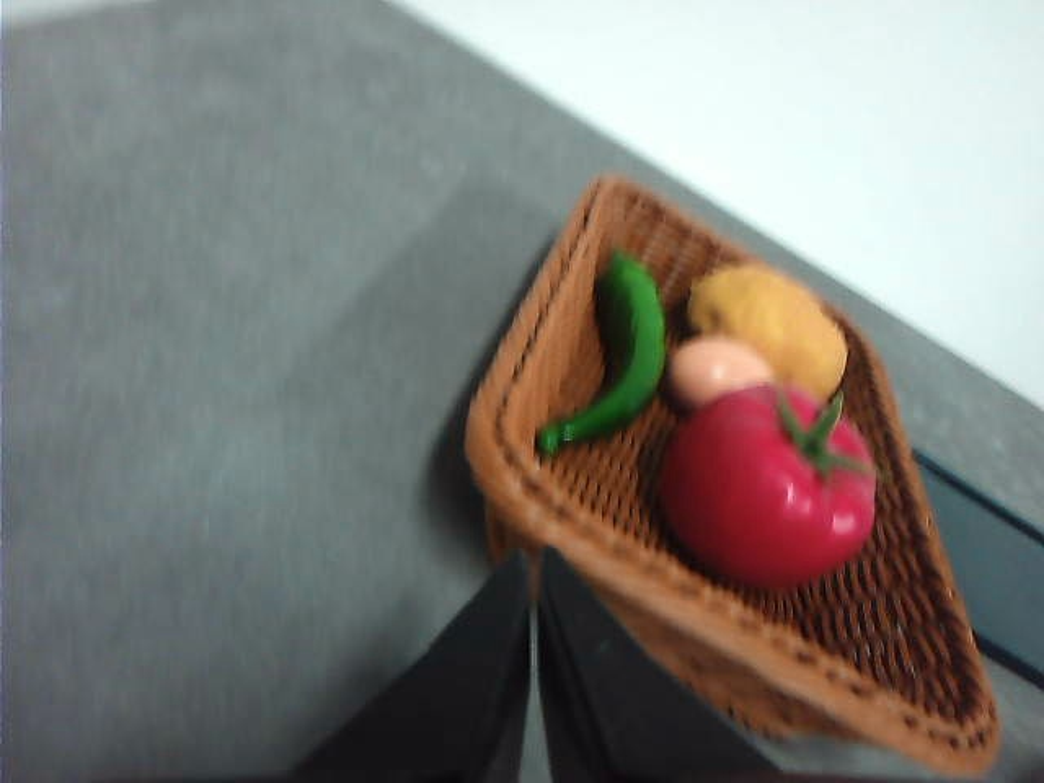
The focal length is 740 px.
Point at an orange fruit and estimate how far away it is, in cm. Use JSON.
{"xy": [770, 323], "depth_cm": 38.9}
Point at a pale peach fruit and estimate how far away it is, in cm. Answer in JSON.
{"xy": [713, 369], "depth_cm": 35.9}
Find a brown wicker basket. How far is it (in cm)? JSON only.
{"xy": [539, 490], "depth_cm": 21.1}
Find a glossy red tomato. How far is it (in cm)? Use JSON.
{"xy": [767, 485], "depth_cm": 26.5}
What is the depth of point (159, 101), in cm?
35.9
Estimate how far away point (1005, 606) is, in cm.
43.0
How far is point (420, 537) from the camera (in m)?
0.254
